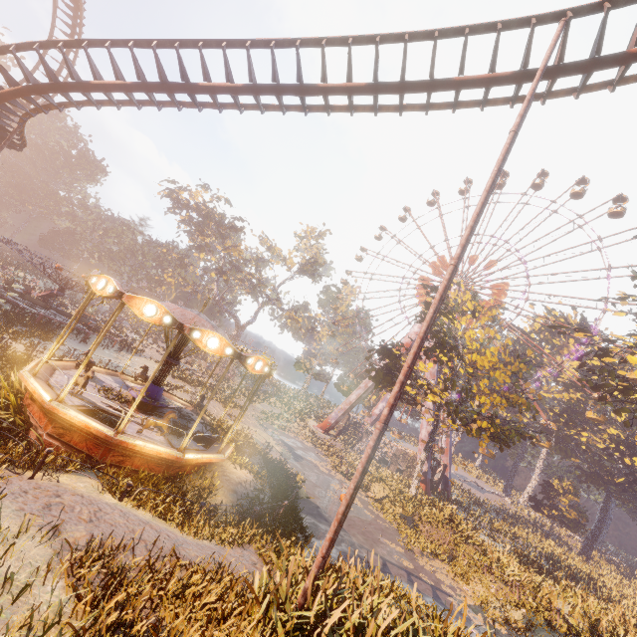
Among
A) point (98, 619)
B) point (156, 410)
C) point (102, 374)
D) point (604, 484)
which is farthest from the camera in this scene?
point (604, 484)

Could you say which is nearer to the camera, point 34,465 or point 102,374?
point 34,465

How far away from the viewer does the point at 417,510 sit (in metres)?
24.2

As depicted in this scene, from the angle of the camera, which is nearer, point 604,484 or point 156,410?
point 156,410

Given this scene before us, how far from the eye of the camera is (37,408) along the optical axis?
9570mm

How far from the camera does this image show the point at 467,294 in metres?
27.2

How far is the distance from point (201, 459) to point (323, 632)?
6.91 m

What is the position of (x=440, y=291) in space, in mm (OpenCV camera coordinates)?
(2731, -613, 7133)

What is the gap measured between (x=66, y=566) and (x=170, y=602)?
161cm

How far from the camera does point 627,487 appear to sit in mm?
40312

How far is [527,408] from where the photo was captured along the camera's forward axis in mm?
24109

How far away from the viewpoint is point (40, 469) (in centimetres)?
799

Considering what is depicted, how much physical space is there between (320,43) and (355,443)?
138ft

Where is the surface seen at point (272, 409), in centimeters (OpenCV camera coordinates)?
(-572, 1126, 3938)

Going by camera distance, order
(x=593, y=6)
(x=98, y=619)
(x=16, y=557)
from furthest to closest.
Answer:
(x=593, y=6) > (x=16, y=557) > (x=98, y=619)

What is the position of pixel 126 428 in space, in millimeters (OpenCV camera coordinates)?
(-6006, 3448, 9984)

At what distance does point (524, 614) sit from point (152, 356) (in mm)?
33023

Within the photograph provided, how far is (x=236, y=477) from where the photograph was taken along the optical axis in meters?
11.8

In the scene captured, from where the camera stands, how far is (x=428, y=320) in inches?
275

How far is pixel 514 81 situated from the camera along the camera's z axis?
9.67 meters

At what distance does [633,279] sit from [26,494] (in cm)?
3435

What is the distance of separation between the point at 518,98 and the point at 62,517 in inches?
664
